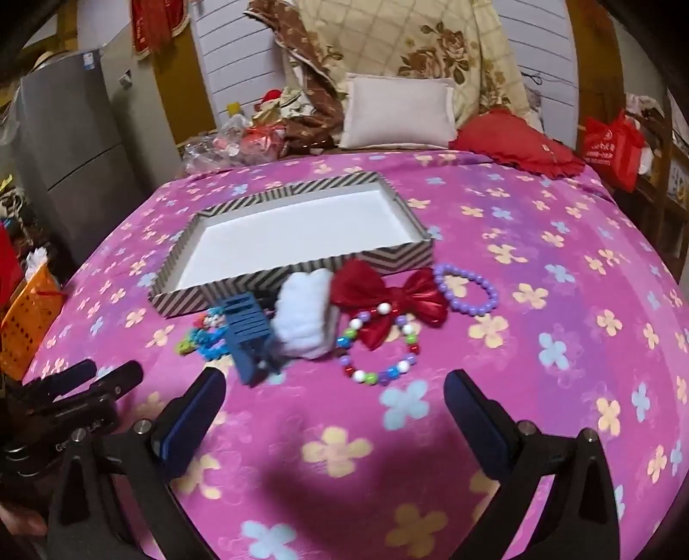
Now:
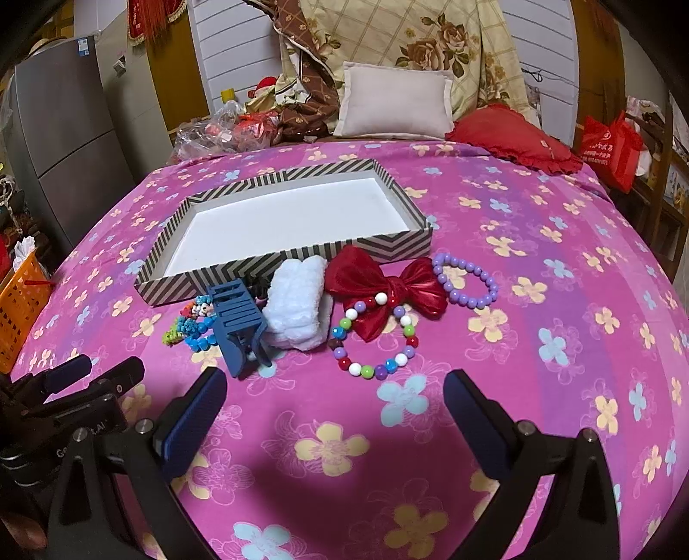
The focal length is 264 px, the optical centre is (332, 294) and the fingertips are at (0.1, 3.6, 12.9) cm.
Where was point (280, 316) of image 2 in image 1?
[288, 327]
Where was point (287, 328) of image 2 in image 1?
[294, 338]
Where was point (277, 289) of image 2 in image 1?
[285, 301]
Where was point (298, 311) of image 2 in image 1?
[305, 322]
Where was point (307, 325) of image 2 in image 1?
[313, 334]
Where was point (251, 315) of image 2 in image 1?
[260, 326]
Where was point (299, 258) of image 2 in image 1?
[306, 271]
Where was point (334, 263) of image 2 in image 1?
[340, 276]
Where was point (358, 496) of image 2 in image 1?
[361, 497]
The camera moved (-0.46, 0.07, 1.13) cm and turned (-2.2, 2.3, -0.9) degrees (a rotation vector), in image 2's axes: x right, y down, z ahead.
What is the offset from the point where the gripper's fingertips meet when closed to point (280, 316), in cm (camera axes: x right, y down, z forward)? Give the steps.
Match in image 1: (288, 327)
Lens distortion: small
Without the rotation = (288, 327) rotated by (2.2, -2.3, 0.9) degrees = (277, 316)
Disparity in x = 277 - 280 = -3 px, too small to triangulate
Depth: about 18.6 cm
Right of the camera = (x - centre x) * depth / focal length = (280 - 332) * 18.6 / 264 = -3.7 cm
Down from the camera = (y - centre y) * depth / focal length = (316 - 294) * 18.6 / 264 = 1.6 cm
From the fingertips = (right, down, depth) - fingertips = (-3.7, 1.6, 18.6) - (0.1, 3.6, 12.9) = (-3.8, -2.0, 5.7) cm
Would the fingertips close on that exact spot? no
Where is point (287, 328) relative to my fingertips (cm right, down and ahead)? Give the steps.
Match in image 1: (294, 338)
Lens distortion: small
Without the rotation = (294, 338) rotated by (2.2, -2.3, 0.9) degrees = (283, 327)
Disparity in x = 283 - 287 = -4 px, too small to triangulate
Depth: about 18.3 cm
Right of the camera = (x - centre x) * depth / focal length = (287 - 332) * 18.3 / 264 = -3.1 cm
Down from the camera = (y - centre y) * depth / focal length = (328 - 294) * 18.3 / 264 = 2.4 cm
From the fingertips = (right, down, depth) - fingertips = (-3.1, 2.4, 18.3) - (0.1, 3.6, 12.9) = (-3.2, -1.2, 5.4) cm
Would the fingertips close on that exact spot? no
